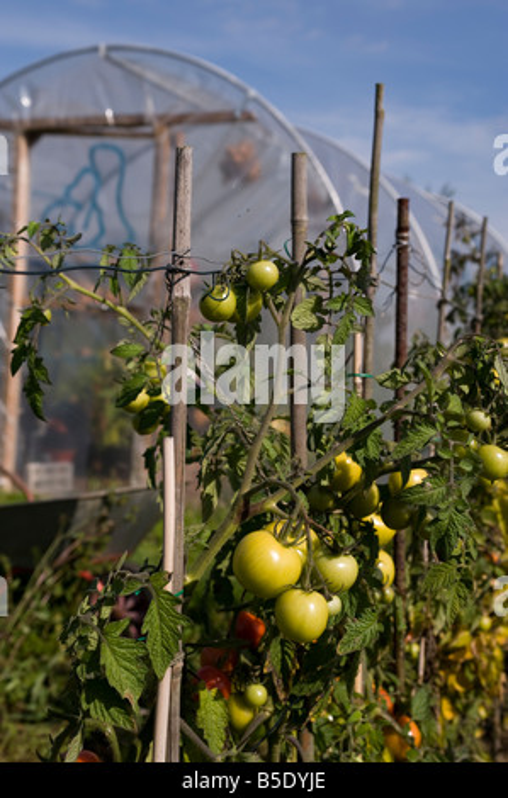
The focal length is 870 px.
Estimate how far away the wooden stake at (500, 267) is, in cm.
387.7
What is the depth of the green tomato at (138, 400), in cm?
163.8
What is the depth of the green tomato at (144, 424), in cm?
158.2
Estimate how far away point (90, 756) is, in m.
1.44
